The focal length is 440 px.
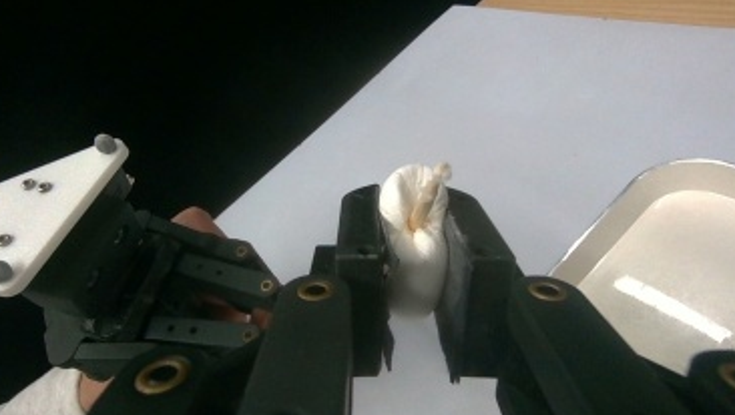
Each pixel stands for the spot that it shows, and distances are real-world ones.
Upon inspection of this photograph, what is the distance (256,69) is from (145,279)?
69.5 cm

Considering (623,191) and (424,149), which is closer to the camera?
(623,191)

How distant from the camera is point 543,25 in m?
0.404

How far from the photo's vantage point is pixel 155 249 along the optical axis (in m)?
0.190

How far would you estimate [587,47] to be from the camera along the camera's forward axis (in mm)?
354

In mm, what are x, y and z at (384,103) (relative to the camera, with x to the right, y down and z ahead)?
(18, -111, 461)

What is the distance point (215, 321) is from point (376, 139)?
281 millimetres

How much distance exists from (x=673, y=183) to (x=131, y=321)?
0.275 meters

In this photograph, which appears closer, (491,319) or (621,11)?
(491,319)

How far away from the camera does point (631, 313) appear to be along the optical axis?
215 mm

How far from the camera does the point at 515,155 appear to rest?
0.321m

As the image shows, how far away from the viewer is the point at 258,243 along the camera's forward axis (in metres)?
0.420

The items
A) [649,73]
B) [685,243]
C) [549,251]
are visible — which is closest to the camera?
[685,243]

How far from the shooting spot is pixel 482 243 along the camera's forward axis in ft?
0.259

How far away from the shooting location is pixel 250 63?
0.797m

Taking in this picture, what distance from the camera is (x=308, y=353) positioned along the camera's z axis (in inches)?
2.17

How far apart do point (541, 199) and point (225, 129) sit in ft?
2.238

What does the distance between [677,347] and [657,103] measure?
16.7 centimetres

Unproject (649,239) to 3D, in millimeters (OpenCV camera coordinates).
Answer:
(150, 17, 232)

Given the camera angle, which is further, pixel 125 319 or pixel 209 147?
pixel 209 147

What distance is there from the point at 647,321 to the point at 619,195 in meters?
0.068

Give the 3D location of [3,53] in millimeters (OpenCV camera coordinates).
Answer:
(-564, -240, 660)

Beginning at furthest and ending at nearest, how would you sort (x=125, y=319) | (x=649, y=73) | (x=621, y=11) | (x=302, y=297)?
(x=621, y=11), (x=649, y=73), (x=125, y=319), (x=302, y=297)
